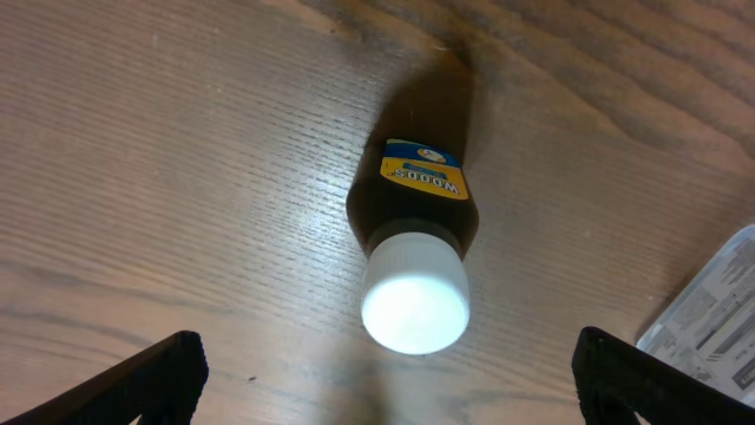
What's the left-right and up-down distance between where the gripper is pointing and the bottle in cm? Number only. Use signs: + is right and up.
[+1.1, +1.8]
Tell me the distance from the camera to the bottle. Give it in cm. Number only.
12.9
